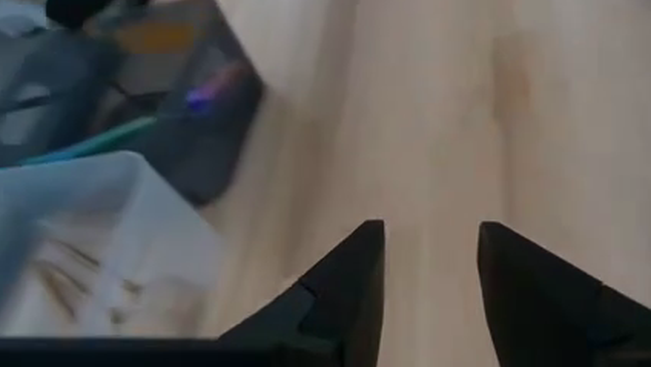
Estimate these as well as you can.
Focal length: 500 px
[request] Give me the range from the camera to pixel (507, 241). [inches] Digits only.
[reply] 3.5
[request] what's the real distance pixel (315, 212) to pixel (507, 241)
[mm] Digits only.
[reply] 235
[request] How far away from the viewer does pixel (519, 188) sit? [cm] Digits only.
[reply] 26.4
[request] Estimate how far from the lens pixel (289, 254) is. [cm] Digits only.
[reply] 31.4
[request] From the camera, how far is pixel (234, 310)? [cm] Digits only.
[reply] 31.1
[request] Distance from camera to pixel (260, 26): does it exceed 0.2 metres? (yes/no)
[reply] yes
